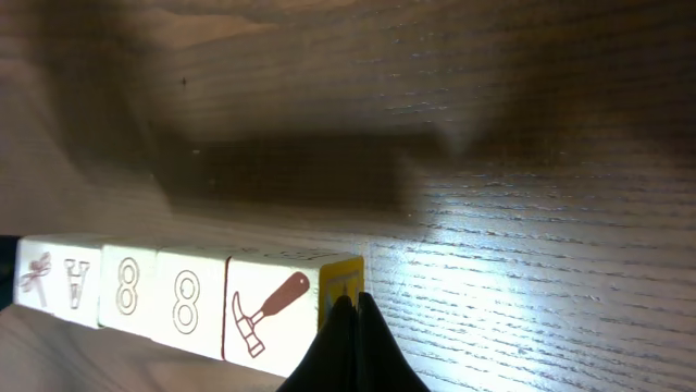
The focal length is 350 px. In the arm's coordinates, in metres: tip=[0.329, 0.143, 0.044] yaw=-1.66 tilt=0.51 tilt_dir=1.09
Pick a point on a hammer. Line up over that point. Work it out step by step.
Hammer: at (294, 288)
Spot straight below the gripper: (406, 253)
Gap right in the image ≈ -0.010 m
Gap up in the image ≈ 0.011 m (measured parallel to the ground, though from here the point appears below the landing spot)
Image right, in the arm's axes = (cos(yaw), sin(yaw)) = (cos(-1.66), sin(-1.66)) = (-0.089, -0.996)
Image up, in the arm's axes = (-sin(yaw), cos(yaw)) = (0.996, -0.089)
Move = gap right * image right + gap up * image up = -0.010 * (-0.089, -0.996) + 0.011 * (0.996, -0.089) = (0.012, 0.009) m
Goal = tip + move = (0.329, 0.143) + (0.012, 0.009) = (0.341, 0.152) m
Length of the move = sqrt(0.012^2 + 0.009^2) = 0.015 m
Lined up to begin with (within 0.02 m)? 0.015 < 0.02, so yes
